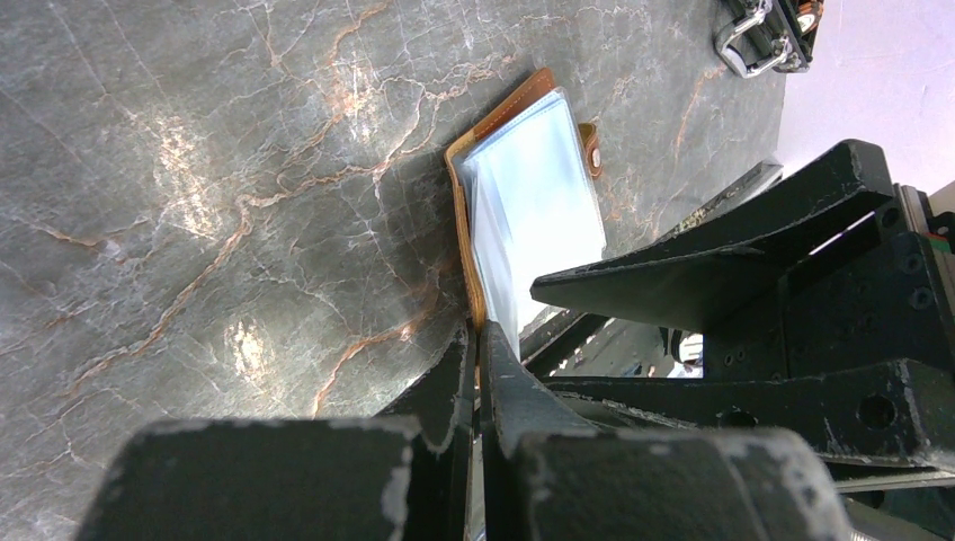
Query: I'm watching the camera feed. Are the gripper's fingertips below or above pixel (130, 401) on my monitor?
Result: above
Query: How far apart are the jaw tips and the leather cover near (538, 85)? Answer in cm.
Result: 13.1
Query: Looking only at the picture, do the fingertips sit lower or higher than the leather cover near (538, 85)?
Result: lower
